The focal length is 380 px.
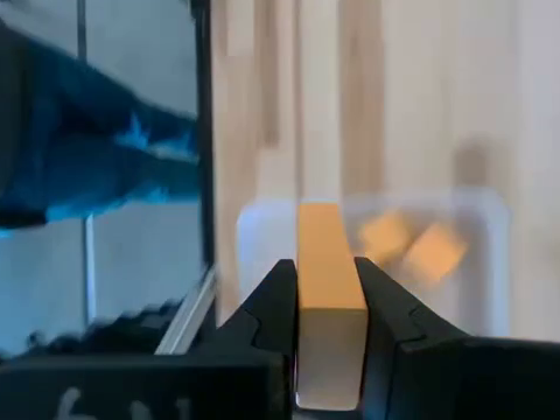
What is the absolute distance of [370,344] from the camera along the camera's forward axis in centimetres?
7.5

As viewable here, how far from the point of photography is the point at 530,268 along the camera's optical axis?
262 mm

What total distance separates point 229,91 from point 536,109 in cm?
27.2

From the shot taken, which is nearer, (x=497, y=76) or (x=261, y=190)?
(x=497, y=76)

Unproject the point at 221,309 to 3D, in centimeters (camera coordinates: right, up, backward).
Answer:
(-6.3, -10.6, -39.8)

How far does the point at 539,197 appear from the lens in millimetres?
260

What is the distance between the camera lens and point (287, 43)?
361 millimetres

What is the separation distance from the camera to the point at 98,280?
59.59 inches

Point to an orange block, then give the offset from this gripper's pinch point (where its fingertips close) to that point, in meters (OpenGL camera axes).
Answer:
(329, 299), offset (0.001, 0.001, 0.030)

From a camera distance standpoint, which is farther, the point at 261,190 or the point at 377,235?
the point at 261,190

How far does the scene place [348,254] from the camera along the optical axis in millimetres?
98

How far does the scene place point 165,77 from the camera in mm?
1623

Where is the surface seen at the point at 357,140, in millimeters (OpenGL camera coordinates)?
(66, 60, -326)

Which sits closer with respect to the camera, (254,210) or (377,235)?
(377,235)

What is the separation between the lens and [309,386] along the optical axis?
8.2 cm

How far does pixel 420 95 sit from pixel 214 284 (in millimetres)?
270

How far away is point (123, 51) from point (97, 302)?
3.770ft

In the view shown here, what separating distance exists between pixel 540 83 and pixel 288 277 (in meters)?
0.266
